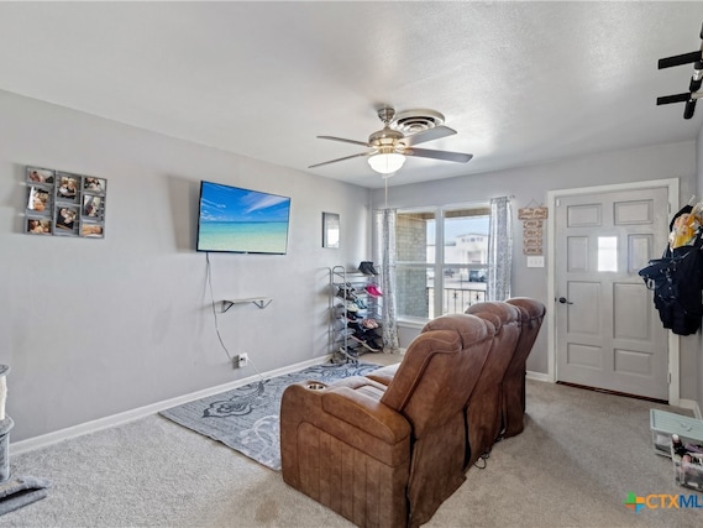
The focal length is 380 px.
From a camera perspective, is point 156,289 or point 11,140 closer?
point 11,140

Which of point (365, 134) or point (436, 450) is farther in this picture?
point (365, 134)

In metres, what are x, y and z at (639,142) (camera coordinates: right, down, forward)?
(2.75, -1.16, 3.81)

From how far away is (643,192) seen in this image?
4.00 meters

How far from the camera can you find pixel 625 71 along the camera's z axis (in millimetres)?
2399

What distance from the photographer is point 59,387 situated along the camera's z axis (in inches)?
110

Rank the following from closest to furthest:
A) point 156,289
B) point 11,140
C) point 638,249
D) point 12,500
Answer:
point 12,500 < point 11,140 < point 156,289 < point 638,249

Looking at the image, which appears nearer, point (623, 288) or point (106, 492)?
point (106, 492)

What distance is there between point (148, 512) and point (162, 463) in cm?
52

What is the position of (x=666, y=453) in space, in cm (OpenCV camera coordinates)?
(220, 133, 280)

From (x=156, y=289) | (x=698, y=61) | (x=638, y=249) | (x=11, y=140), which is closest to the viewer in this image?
(x=698, y=61)

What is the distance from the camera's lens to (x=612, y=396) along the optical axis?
403cm

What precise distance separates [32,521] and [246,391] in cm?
207

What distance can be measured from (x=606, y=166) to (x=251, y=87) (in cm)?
371

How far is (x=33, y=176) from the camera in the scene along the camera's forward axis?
2665 mm

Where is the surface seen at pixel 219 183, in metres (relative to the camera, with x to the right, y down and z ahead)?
(-1.36, -0.82, 3.86)

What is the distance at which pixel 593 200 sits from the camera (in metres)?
4.24

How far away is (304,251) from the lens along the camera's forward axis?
4.92 meters

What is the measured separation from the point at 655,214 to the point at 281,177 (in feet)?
12.9

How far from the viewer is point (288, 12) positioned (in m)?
1.80

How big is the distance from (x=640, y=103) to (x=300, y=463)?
3401 mm

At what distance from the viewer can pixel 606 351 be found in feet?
13.7

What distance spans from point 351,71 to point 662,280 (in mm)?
2886
